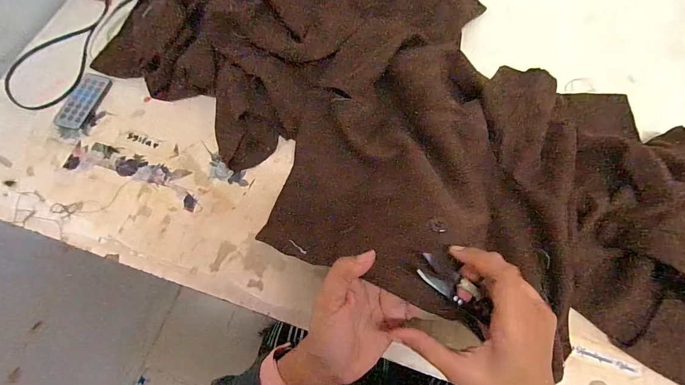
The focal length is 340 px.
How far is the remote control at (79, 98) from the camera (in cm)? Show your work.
Edge pixels: (100, 75), (65, 130)
Actual span parallel to the image plane ≈ 8.9 cm
Span in pixels = √((100 - 65)² + (130 - 75)²) = 65 px
Depth = focal length × actual span / span in pixels = 340 × 8.9 / 65 = 46.6 cm
